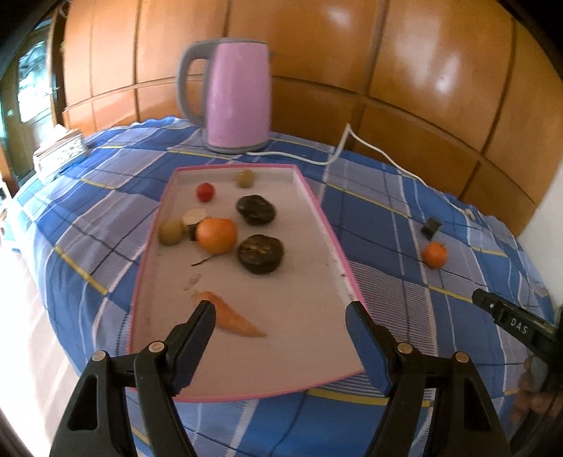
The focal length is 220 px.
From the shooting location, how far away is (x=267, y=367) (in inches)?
5.95

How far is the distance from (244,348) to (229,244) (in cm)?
10.0

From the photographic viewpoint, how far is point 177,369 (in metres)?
0.061

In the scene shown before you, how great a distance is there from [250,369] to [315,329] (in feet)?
0.219

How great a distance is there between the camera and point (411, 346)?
0.068 metres

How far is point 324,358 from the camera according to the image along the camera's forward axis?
16.1cm

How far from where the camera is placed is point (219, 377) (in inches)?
5.49

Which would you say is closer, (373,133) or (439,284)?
(439,284)

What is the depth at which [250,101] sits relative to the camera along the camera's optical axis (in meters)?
0.340

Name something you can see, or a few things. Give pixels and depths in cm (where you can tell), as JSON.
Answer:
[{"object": "carrot", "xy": [234, 318], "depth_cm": 16.3}, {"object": "pink-rimmed tray", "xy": [303, 334], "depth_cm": 17.5}, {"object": "pink kettle", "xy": [238, 95], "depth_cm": 32.3}, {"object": "small red fruit", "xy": [205, 192], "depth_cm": 27.1}, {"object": "white box", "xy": [60, 153]}, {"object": "wooden wall panel", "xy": [387, 70]}]

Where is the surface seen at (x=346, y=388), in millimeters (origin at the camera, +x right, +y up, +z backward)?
(56, -120, -146)

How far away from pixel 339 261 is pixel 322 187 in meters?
0.186

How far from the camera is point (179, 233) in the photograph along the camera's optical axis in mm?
218

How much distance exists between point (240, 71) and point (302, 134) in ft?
0.871

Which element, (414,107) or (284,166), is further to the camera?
(414,107)

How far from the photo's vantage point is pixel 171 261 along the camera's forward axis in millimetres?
208

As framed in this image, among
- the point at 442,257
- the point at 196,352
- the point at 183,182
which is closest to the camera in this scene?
the point at 196,352

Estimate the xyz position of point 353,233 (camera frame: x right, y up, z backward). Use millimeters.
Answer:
(101, 16, -284)
